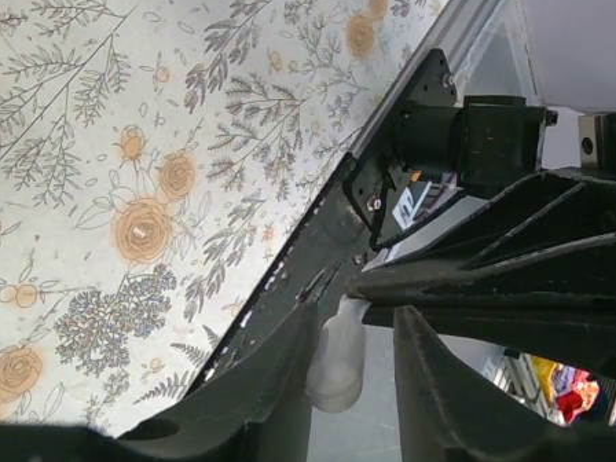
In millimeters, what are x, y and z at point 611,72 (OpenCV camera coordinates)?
(411, -215, 761)

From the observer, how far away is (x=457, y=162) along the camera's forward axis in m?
0.530

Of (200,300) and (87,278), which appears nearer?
(87,278)

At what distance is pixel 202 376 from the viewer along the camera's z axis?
1.444 ft

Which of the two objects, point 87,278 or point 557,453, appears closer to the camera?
point 557,453

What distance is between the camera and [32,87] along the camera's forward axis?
0.320 metres

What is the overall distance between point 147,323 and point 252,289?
93 millimetres

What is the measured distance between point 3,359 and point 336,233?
0.282 m

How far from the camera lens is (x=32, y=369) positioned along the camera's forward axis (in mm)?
344

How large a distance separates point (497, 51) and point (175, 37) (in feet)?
1.567

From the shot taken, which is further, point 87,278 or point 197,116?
point 197,116

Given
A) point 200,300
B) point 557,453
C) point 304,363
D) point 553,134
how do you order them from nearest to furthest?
point 557,453, point 304,363, point 200,300, point 553,134

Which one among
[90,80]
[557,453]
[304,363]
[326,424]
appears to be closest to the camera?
[557,453]

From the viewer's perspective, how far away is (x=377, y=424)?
0.633m

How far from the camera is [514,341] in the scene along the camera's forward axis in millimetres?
160

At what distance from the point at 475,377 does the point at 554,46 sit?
803 millimetres

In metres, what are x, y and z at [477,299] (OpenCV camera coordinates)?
(0.048, 0.019, 0.162)

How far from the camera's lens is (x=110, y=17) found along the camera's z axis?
344 millimetres

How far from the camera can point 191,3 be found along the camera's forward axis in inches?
15.07

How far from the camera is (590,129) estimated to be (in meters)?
0.183

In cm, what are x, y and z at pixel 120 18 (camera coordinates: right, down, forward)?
(-10.6, -12.2, 34.9)

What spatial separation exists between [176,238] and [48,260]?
0.277 ft

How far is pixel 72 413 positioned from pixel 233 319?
0.422 feet
